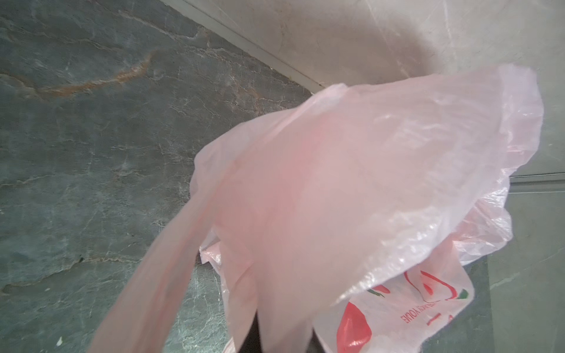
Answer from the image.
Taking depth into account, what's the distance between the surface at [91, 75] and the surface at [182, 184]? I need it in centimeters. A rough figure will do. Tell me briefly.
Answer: Roughly 10 cm.
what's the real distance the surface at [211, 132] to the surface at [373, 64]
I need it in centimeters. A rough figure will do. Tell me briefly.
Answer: That's roughly 21 cm.
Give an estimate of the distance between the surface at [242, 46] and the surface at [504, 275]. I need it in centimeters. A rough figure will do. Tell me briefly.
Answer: Straight line: 77 cm.
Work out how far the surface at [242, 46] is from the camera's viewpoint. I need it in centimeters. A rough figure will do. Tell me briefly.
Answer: Maybe 22 cm.
